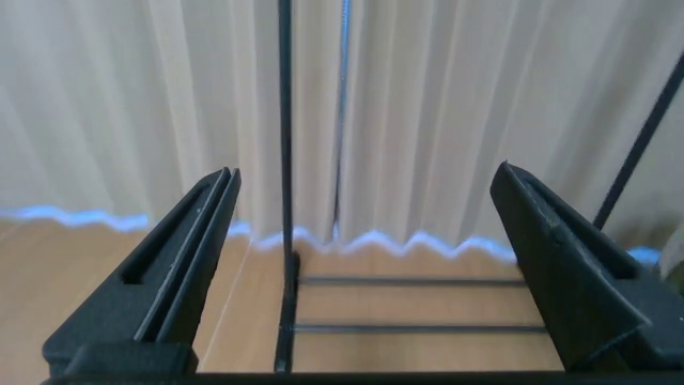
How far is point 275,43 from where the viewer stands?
0.884 meters

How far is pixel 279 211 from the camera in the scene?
3.817 ft

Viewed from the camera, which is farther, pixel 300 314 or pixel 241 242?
pixel 241 242

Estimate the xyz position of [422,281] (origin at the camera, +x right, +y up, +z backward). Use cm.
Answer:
(25.3, -27.6, -106.2)

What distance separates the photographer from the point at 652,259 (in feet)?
3.863

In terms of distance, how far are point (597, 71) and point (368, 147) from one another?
0.606 m

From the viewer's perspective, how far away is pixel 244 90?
0.943 metres

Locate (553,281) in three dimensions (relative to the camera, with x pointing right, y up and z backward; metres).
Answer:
(0.094, -0.040, -0.153)

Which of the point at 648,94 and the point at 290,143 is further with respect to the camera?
the point at 648,94

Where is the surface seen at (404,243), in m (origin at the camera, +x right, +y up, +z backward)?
(0.221, -0.177, -1.185)

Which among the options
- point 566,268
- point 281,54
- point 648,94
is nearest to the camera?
point 566,268

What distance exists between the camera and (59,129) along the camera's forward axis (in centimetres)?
106.1

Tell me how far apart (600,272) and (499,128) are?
3.075 ft

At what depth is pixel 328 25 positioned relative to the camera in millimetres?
845

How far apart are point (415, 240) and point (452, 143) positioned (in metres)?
0.369

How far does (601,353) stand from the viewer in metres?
0.127

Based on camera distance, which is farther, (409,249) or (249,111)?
(409,249)

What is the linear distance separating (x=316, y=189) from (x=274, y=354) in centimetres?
48.6

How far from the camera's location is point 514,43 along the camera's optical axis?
2.769ft

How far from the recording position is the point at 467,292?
41.12 inches

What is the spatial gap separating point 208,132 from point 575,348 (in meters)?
1.021

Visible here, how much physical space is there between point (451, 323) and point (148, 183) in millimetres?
1020

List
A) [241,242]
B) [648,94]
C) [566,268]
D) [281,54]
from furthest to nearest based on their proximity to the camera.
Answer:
[241,242]
[648,94]
[281,54]
[566,268]
